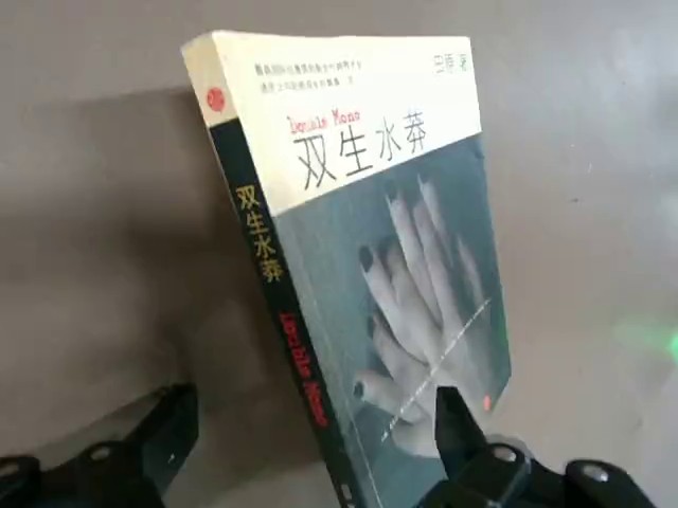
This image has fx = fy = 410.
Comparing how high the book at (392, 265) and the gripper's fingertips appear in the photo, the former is higher.
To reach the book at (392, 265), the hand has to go right.
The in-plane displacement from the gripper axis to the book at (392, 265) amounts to 2.9 cm right and 4.7 cm up.
